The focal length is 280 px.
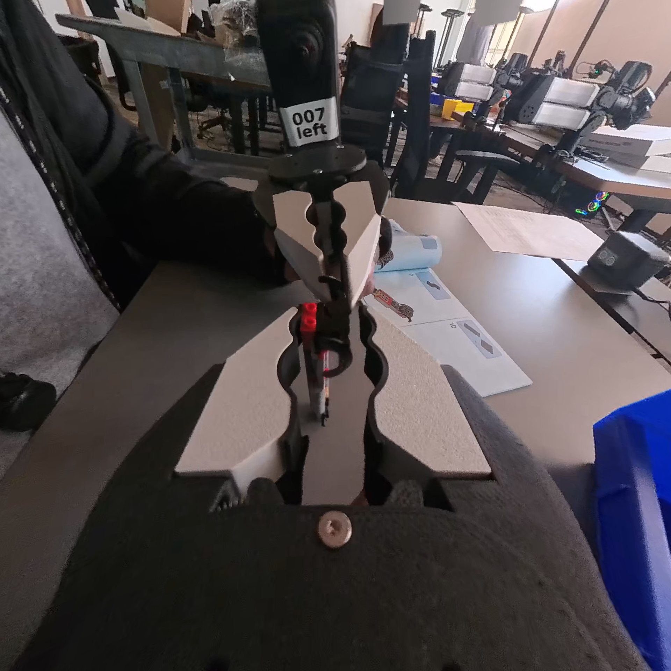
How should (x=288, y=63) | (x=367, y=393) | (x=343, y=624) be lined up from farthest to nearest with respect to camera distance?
(x=367, y=393) > (x=288, y=63) > (x=343, y=624)

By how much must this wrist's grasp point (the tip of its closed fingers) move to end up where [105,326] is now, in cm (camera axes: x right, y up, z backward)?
(-20.5, -0.7, -9.9)

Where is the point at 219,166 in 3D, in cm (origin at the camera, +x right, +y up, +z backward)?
(-86.7, 126.4, -210.1)

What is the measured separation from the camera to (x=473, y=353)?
29.2 cm

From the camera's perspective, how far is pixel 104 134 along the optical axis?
273 millimetres

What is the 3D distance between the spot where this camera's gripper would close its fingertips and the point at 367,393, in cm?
11.5

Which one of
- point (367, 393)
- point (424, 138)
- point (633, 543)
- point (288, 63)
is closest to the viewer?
point (633, 543)

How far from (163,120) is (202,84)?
0.426 metres

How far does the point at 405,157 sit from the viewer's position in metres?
1.398

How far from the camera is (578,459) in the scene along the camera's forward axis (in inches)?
8.91

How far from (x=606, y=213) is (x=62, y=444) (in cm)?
474.8

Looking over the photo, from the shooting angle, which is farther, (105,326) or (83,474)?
(105,326)

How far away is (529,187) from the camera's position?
3.745 ft

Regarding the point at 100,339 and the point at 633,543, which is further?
the point at 100,339

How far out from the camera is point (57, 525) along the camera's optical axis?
0.514 ft

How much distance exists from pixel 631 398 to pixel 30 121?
1.776 feet

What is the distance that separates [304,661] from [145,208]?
372 millimetres

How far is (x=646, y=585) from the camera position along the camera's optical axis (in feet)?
0.429

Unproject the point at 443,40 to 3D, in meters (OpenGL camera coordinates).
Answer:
(1.770, 4.840, -4.622)

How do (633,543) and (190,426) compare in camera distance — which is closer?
(190,426)

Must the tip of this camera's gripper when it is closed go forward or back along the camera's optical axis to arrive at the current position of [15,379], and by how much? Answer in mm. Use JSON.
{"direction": "forward", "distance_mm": 19}

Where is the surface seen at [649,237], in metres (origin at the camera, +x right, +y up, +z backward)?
(3.511, 1.097, -3.151)

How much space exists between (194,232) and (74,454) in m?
0.228

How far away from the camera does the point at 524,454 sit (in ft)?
0.224

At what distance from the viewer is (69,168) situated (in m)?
0.221

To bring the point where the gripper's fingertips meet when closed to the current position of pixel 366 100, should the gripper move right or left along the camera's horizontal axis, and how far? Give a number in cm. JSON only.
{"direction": "right", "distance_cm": 25.6}

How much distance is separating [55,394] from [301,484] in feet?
0.617
